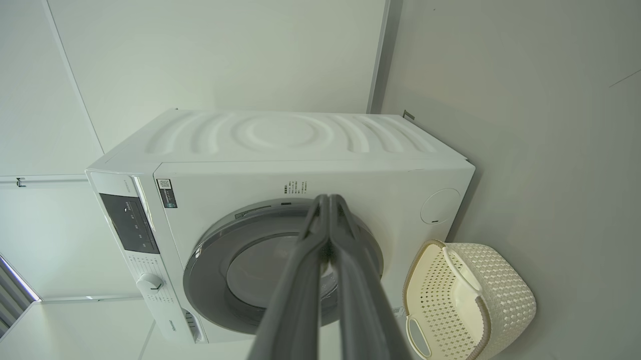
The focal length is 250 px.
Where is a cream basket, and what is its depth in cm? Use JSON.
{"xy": [441, 298], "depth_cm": 59.2}
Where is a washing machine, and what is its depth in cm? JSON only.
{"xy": [208, 184], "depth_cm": 41.8}
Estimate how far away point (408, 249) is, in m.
0.58
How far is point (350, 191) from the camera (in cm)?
47.1
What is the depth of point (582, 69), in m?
0.36
